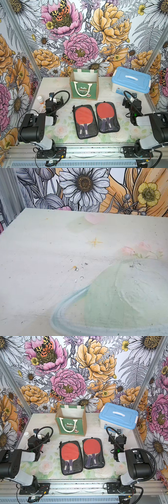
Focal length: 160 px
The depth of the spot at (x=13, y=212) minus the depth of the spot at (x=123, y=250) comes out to 6.6 inches.
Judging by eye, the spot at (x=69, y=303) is 9.0 inches from the camera.
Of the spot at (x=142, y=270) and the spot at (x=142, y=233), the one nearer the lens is the spot at (x=142, y=270).
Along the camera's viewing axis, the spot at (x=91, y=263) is 11.1 inches out.
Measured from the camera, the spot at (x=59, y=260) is 11.6 inches away.
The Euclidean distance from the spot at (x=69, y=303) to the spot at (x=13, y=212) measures 13.1 inches.
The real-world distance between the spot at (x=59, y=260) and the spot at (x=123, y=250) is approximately 4.7 inches.
